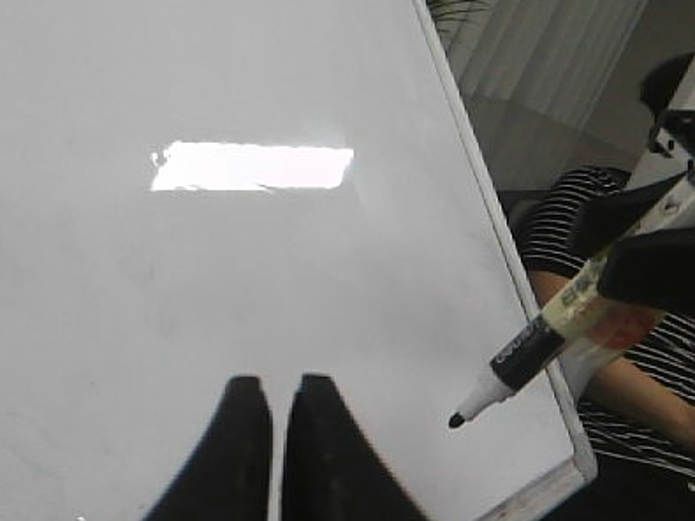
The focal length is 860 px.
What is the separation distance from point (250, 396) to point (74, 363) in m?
0.219

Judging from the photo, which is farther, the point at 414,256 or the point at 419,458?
the point at 414,256

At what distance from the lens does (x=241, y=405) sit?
0.336 feet

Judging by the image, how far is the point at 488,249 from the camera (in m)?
0.613

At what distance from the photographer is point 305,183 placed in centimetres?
45.5

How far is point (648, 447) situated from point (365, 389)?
953 mm

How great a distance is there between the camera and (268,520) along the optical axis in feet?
0.290

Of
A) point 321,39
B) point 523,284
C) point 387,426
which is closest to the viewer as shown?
point 387,426

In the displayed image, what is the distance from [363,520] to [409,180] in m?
0.476

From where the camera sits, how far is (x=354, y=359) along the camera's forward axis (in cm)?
44.4

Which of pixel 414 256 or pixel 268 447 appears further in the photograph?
pixel 414 256

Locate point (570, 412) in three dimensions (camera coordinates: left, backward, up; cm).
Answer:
(-15.4, -62.8, -10.4)

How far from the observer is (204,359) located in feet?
1.174

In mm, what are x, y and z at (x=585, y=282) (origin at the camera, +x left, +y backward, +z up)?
(-84, -317, -7)

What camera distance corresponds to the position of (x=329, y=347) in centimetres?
42.9

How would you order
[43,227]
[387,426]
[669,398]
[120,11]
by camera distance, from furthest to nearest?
[669,398] → [387,426] → [120,11] → [43,227]

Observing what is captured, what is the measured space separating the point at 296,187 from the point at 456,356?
0.509 ft

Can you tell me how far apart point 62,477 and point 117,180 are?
0.388ft

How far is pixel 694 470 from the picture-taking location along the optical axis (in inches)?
50.39

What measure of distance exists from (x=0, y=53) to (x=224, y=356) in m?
0.151

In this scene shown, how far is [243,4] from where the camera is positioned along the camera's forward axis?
0.459 m

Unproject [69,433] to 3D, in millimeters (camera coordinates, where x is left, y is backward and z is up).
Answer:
(95, -296, -59)

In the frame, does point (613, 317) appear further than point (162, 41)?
No
